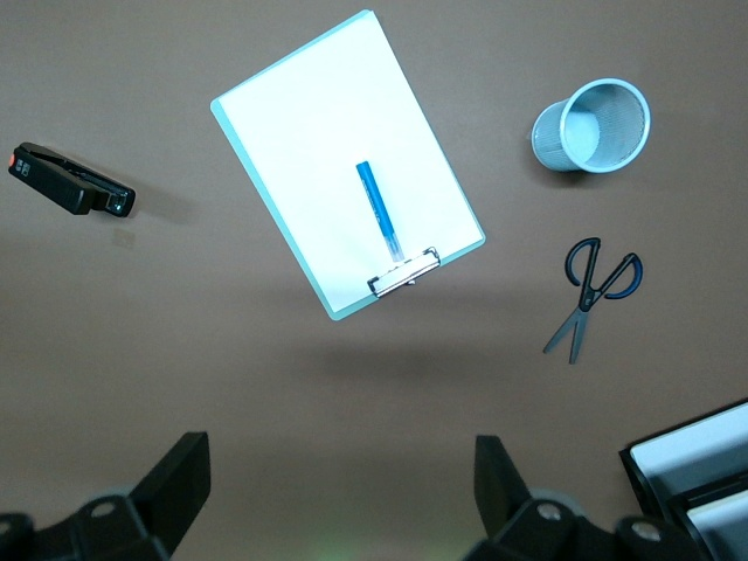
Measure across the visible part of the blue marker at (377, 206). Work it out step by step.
Real span ≈ 12.8 cm
Edges: (361, 163), (399, 261)
Span in pixels = √((399 - 361)² + (261 - 163)²) = 105 px
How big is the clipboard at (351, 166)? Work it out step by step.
Real span ≈ 30.5 cm
Edges: (289, 55), (414, 277)
Span in pixels = √((414 - 289)² + (277 - 55)²) = 255 px
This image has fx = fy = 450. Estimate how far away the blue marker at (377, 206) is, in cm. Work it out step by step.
Distance = focal length × real span / span in pixels = 450 × 12.8 / 105 = 54.9 cm
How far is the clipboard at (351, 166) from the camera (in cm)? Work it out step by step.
Distance = focal length × real span / span in pixels = 450 × 30.5 / 255 = 53.8 cm
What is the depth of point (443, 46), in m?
0.526
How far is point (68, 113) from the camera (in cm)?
55.2
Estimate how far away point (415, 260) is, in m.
0.566
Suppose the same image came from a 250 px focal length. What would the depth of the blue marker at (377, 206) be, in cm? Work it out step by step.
Distance = focal length × real span / span in pixels = 250 × 12.8 / 105 = 30.5 cm
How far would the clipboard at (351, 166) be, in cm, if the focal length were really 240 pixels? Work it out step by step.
Distance = focal length × real span / span in pixels = 240 × 30.5 / 255 = 28.7 cm
